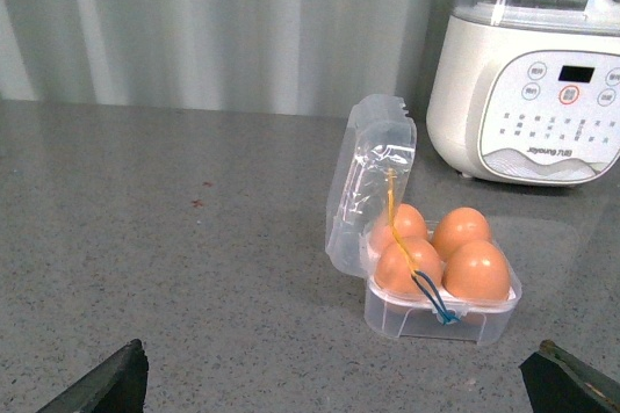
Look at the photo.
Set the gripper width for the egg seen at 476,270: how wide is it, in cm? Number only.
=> 3.8
